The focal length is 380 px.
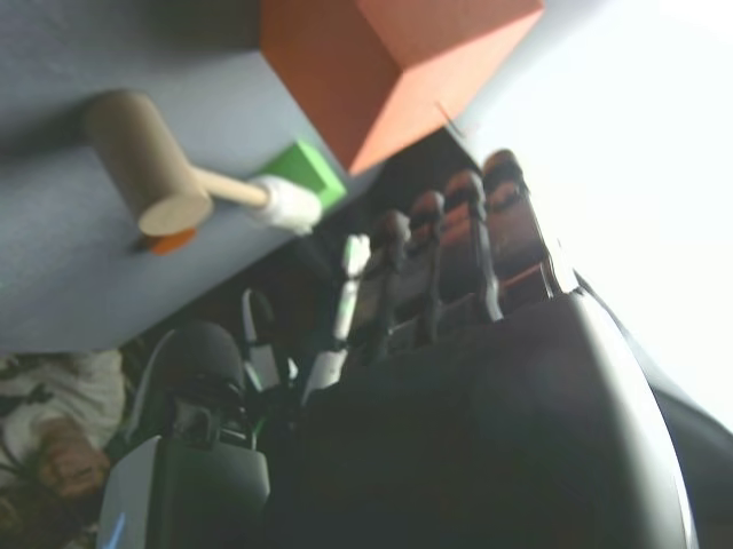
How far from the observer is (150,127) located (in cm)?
20.1

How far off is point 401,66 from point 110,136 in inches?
6.16

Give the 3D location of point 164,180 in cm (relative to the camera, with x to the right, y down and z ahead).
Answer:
(-11.5, -5.7, 19.1)

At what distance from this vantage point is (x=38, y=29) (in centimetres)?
15.1

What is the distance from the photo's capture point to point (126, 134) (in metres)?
0.196

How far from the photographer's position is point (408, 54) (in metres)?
0.168

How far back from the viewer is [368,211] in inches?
33.60

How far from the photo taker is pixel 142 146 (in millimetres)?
194

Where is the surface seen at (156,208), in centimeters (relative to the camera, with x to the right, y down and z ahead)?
(-12.0, -4.2, 19.1)

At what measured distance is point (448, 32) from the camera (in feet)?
0.579

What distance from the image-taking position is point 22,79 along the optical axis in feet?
0.540

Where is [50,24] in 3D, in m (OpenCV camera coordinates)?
(-0.144, -0.113, 0.153)

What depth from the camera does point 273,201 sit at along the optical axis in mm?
316
